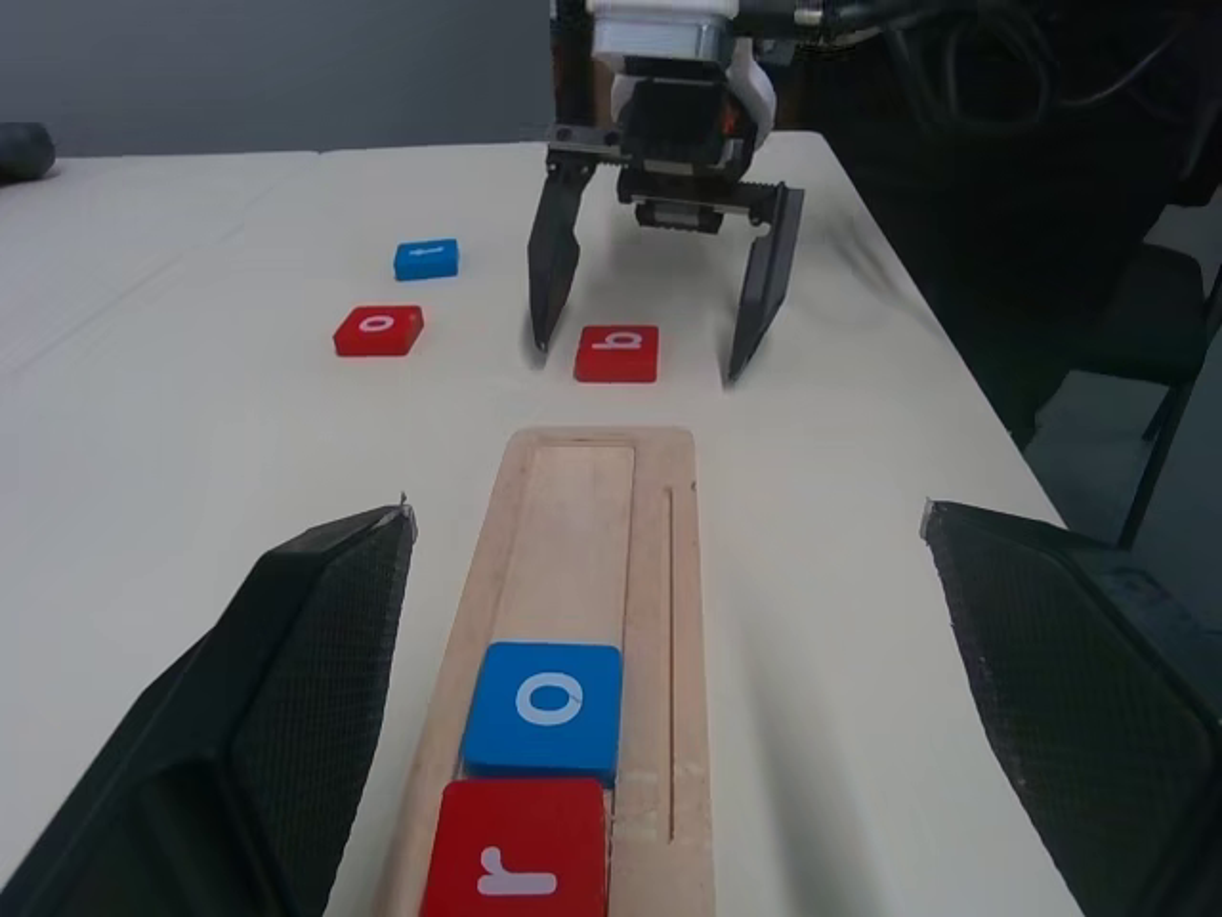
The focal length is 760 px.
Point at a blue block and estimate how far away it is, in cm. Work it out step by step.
Position in the image: (545, 707)
Endpoints: (472, 707), (619, 716)
Span in the image = √((619 - 472)² + (716 - 707)²) = 147 px
Real span ≈ 3.0 cm
Distance = focal length · real span / span in the image = 760 · 3.0 / 147 = 15.5 cm
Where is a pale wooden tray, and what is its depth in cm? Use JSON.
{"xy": [587, 553], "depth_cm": 19.8}
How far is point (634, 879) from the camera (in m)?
0.129
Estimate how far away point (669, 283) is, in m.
0.353
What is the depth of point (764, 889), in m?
0.136
